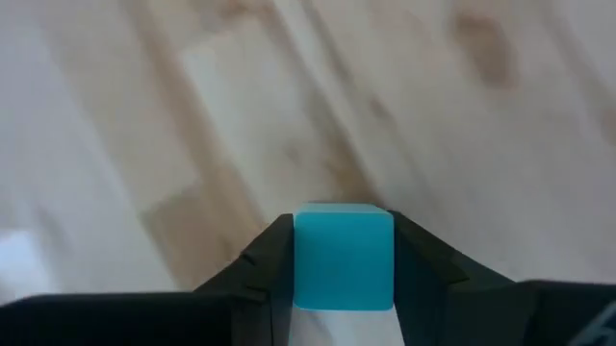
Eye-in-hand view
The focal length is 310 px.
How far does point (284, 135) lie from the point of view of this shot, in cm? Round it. Approximately 12 centimeters.
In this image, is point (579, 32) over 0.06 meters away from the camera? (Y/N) Y
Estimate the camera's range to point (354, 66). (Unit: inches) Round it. 5 inches.
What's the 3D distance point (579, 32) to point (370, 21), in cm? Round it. Around 8 centimeters, point to point.
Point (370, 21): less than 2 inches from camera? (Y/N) N
